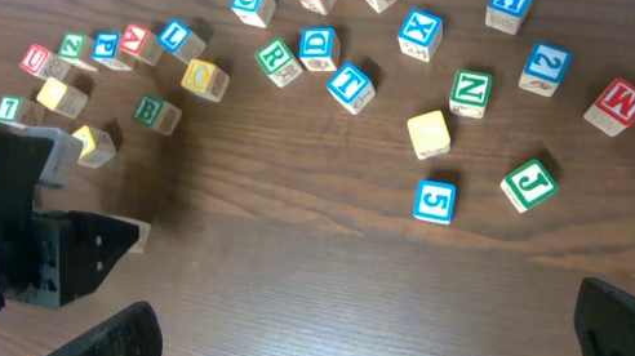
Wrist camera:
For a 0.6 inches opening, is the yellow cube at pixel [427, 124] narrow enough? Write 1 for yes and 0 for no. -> 0
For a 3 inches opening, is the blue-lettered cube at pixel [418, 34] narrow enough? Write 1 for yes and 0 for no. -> 1
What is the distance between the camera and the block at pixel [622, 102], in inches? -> 12.7 inches
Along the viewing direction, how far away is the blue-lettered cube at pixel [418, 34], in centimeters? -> 37.0 centimeters
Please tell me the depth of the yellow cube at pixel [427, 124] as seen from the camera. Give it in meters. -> 0.352 meters
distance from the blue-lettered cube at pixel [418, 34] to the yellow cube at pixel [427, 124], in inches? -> 3.3 inches
